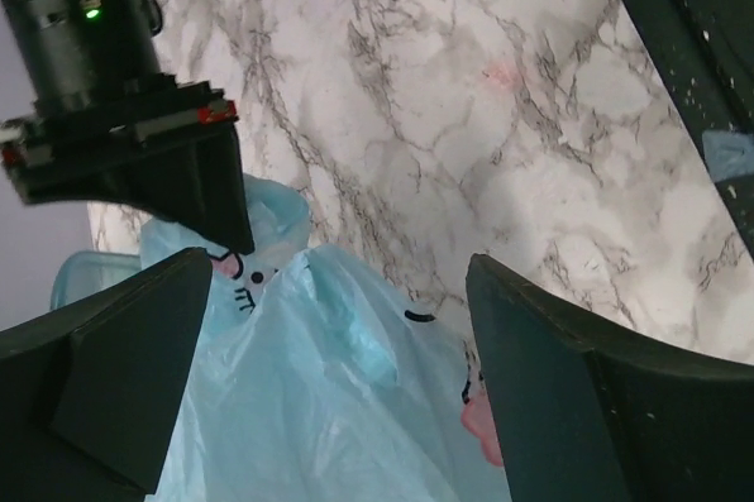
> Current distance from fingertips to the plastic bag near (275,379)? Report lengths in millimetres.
96 millimetres, roughly.
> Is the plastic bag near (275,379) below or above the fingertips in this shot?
In the shot, the plastic bag near (275,379) is below the fingertips.
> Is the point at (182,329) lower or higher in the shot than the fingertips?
In the shot, the point at (182,329) appears lower than the fingertips.
